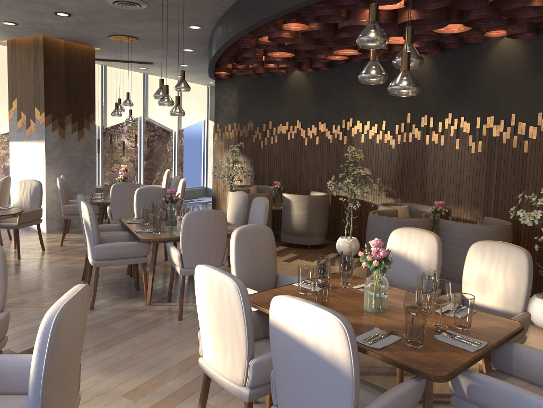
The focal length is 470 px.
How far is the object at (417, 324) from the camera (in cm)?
220.4
